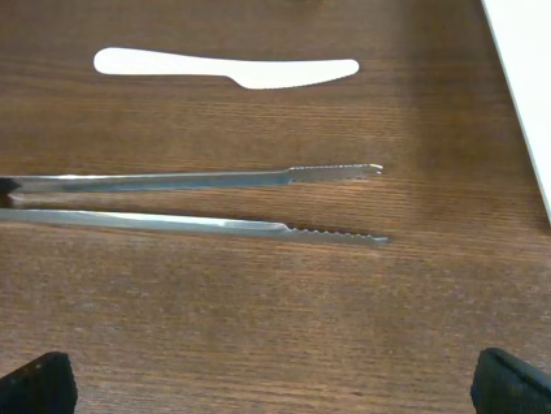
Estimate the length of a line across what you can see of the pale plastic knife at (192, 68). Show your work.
Real size ≈ 17.0 cm
Endpoints: (93, 63), (343, 76)
Size in the image = √((343 − 93)² + (76 − 63)²) = 250 px
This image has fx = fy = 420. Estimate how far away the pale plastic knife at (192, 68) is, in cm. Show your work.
Depth = focal length × real size ÷ size in the image = 420 × 17.0 ÷ 250 = 28.6 cm
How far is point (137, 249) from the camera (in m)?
0.221
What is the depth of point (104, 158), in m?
0.250
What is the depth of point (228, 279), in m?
0.208
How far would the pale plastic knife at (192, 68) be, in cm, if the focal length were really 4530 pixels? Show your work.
Depth = focal length × real size ÷ size in the image = 4530 × 17.0 ÷ 250 = 308.0 cm
